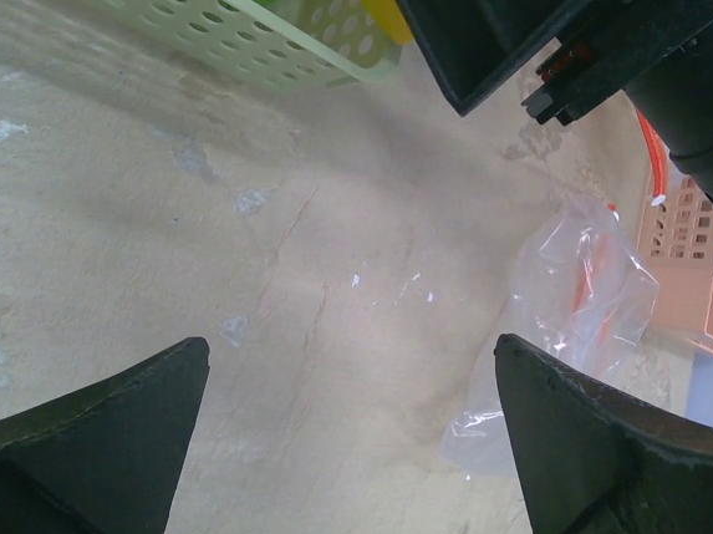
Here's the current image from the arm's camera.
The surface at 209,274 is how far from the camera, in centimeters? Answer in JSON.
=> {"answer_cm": 25.4}
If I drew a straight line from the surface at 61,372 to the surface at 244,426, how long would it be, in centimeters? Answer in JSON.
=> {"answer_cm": 9.7}
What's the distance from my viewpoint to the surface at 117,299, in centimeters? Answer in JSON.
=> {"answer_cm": 22.9}
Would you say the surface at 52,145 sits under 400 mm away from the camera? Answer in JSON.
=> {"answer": true}
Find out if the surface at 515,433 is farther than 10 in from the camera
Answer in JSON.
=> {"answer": false}
